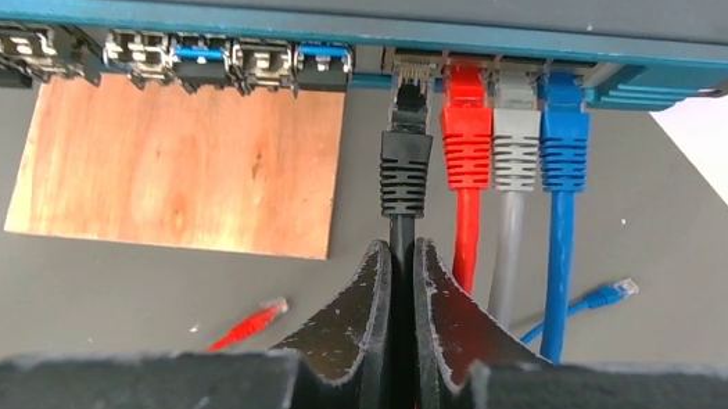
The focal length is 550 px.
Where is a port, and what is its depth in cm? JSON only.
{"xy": [39, 50], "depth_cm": 12.9}
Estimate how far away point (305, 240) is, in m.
0.401
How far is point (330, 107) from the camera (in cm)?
42.6
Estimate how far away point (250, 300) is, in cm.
39.4
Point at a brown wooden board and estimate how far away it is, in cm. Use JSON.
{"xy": [215, 168], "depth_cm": 40.2}
